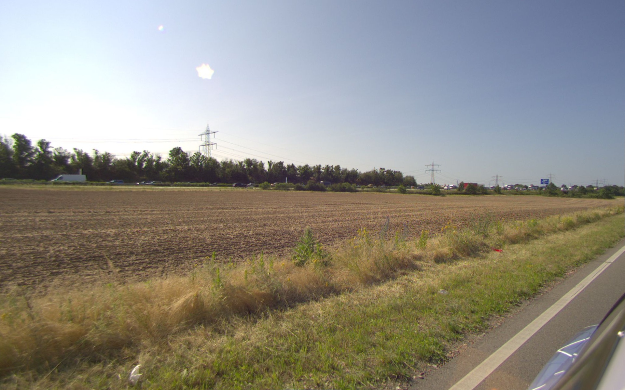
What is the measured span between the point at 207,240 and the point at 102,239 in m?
3.19

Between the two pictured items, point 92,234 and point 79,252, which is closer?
point 79,252

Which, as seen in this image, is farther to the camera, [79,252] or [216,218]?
[216,218]

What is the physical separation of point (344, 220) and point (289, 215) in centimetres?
387

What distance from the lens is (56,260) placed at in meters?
7.50

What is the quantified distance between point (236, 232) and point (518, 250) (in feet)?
29.3

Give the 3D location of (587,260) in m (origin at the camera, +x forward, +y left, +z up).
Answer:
(7.33, -6.32, -1.50)

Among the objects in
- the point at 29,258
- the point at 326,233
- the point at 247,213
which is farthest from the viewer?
the point at 247,213

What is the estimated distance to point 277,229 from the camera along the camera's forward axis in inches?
516

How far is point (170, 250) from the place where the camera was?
888cm

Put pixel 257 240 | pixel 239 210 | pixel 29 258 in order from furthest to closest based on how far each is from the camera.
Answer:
pixel 239 210
pixel 257 240
pixel 29 258

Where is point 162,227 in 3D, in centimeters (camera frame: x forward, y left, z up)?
(1333, 601, -142)

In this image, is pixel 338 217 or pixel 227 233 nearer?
pixel 227 233

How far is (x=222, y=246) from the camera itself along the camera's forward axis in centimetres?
960

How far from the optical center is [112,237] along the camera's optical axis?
10.4 metres

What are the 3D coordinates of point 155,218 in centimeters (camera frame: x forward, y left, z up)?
(1677, 792, -137)

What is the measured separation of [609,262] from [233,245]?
9.28m

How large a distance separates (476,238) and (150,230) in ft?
37.0

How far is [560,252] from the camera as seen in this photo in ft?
26.6

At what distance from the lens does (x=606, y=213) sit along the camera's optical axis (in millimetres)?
22032

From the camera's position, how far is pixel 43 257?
304 inches

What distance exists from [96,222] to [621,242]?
19544 millimetres

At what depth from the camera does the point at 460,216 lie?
2098 centimetres
